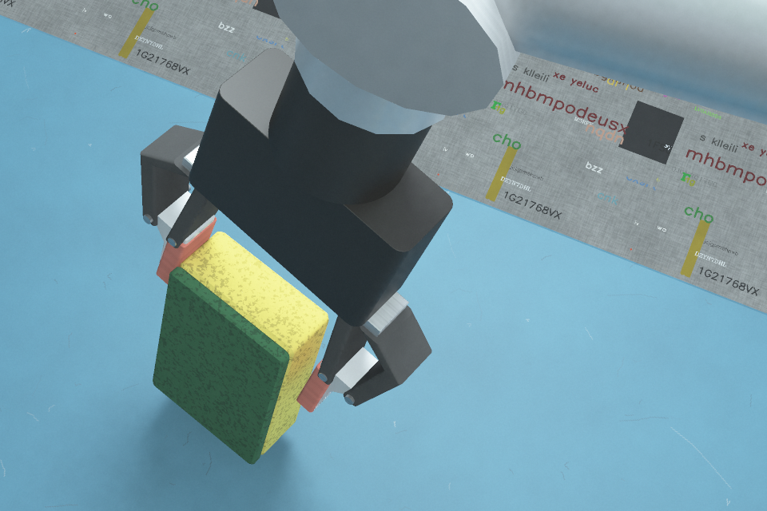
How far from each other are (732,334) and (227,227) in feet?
0.90

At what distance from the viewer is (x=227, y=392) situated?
70.1cm

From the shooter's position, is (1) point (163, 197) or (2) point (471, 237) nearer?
(1) point (163, 197)

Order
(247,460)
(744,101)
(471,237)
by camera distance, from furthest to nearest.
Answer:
(471,237) → (247,460) → (744,101)

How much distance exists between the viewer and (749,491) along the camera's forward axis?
2.477 ft

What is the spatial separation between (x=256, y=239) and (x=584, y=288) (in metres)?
0.25

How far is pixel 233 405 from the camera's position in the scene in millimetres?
705

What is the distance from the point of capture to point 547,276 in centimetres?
80.2

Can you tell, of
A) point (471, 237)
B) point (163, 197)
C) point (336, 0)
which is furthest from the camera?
point (471, 237)

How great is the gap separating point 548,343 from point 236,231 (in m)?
0.18

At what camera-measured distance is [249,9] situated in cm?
189.6

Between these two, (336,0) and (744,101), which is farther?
(336,0)

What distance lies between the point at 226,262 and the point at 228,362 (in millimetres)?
47

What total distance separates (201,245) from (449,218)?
18.1 cm

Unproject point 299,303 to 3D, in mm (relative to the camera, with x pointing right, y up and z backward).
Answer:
(-37, -21, -669)

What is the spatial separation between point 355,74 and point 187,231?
0.19 m

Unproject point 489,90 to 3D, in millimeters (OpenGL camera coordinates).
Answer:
(31, 49, -445)

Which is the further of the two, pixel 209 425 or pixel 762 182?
pixel 762 182

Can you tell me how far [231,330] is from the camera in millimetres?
662

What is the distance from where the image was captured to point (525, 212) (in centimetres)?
178.4

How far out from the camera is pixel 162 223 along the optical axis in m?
0.66

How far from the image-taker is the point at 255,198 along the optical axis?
1.918ft

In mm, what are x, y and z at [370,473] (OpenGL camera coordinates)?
(-7, -109, -755)
